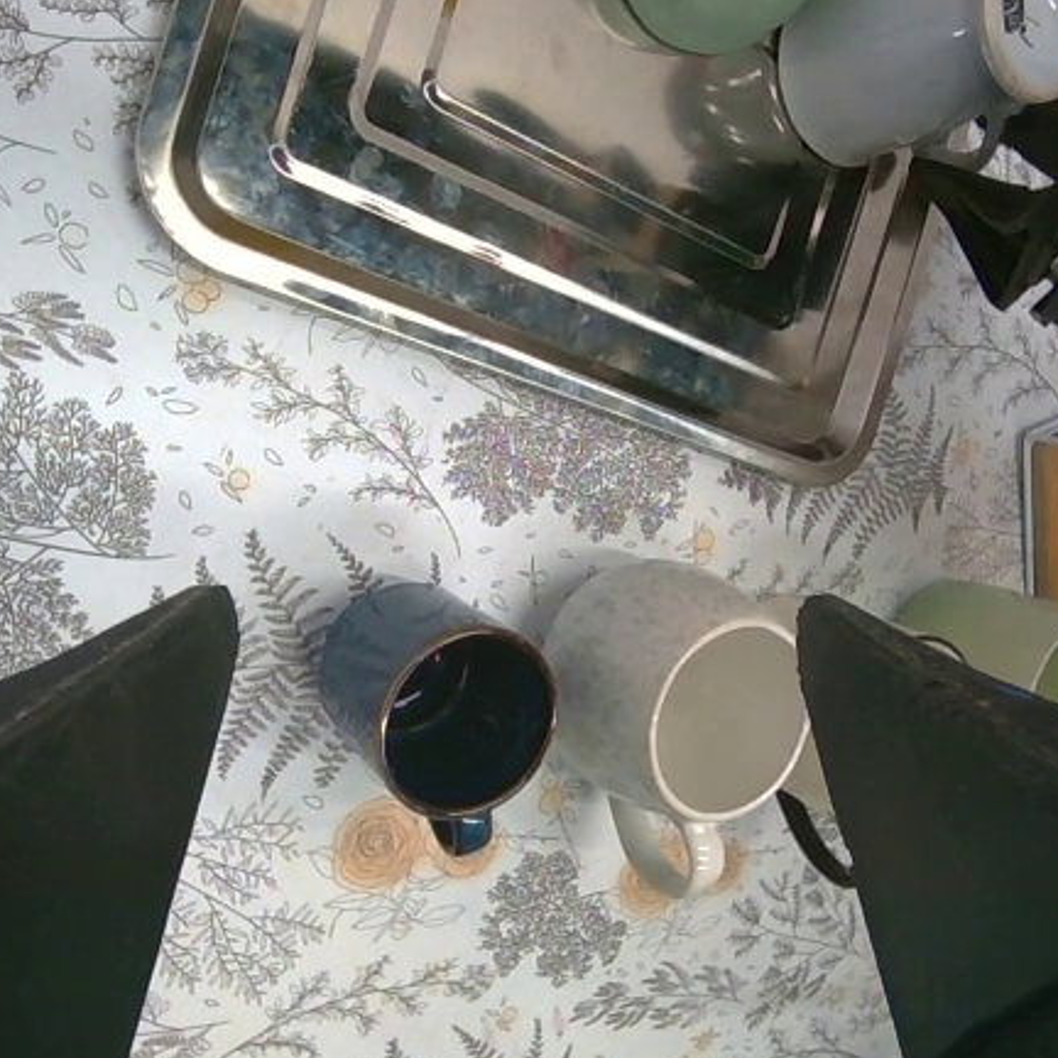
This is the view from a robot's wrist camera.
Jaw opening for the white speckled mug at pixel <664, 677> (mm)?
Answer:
Roughly 104 millimetres
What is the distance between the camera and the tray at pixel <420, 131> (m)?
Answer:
Roughly 0.35 metres
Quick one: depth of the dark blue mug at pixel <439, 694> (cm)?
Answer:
Roughly 36 centimetres
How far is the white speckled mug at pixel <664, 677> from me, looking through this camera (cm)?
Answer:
Roughly 33 centimetres
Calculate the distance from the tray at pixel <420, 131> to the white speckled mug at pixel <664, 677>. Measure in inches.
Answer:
Roughly 8 inches
